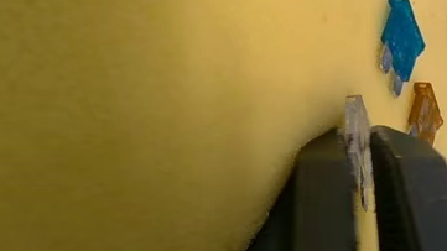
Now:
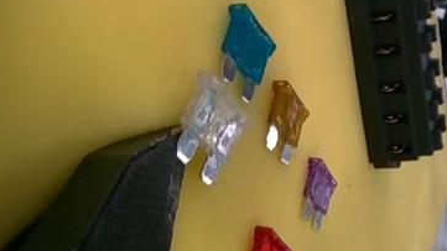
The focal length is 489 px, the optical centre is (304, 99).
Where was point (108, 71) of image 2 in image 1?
[303, 31]
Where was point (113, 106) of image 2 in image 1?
[304, 67]
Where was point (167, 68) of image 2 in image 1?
[343, 43]
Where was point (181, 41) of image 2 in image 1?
[355, 20]
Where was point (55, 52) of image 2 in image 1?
[269, 1]
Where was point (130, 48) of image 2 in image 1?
[319, 15]
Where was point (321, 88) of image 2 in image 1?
out of view
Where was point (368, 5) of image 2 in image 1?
out of view
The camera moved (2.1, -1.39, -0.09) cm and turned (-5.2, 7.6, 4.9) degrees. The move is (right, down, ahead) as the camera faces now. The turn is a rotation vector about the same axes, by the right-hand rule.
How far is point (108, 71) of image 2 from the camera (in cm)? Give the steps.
Same point in image 1: (303, 31)
Lens distortion: small
Corrected for the turn = (303, 31) rotated by (5.2, -7.6, -4.9) degrees = (229, -13)
Shift in x = 229 − 108 = 121 px
Pixels from centre = 229 − 304 = -75 px
Depth = (focal length × move right − pixels from centre × move ahead) ÷ shift = (489 × 2.1 − (-75) × (-0.09)) ÷ 121 = (1026.9 − 6.75) ÷ 121 = 1020.15 ÷ 121 = 8.4 cm
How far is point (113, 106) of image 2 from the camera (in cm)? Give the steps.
Same point in image 1: (304, 67)
Lens distortion: small
Corrected for the turn = (304, 67) rotated by (5.2, -7.6, -4.9) degrees = (234, 24)
Shift in x = 234 − 113 = 121 px
Pixels from centre = 234 − 304 = -70 px
Depth = (focal length × move right − pixels from centre × move ahead) ÷ shift = (489 × 2.1 − (-70) × (-0.09)) ÷ 121 = (1026.9 − 6.3) ÷ 121 = 1020.6 ÷ 121 = 8.4 cm
